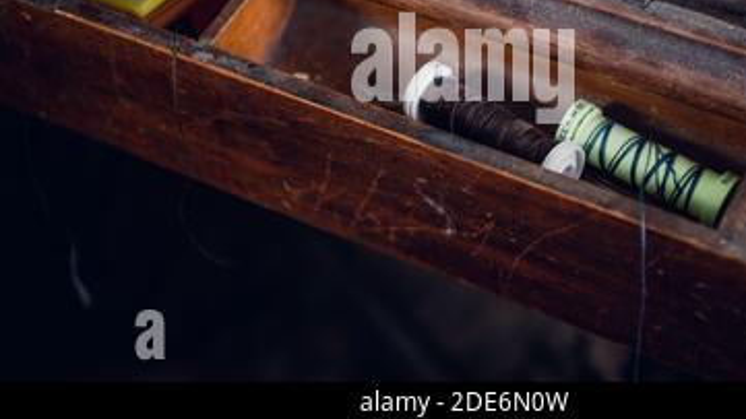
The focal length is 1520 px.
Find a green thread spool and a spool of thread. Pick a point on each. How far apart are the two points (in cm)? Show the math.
Green thread spool: pixel (647, 164), depth ≈ 46.2 cm
Spool of thread: pixel (484, 120), depth ≈ 47.7 cm
Gap in the image plane ≈ 5.1 cm
Depth gap = 47.7 - 46.2 = 1.5 cm
Straight-line distance = sqrt(gap in the image plane^2 + depth gap^2) = sqrt(5.1^2 + 1.5^2) = 5.3 cm
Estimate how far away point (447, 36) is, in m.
0.510
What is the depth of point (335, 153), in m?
0.467
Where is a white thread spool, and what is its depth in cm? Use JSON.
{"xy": [447, 79], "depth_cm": 48.8}
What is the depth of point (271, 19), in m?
0.519
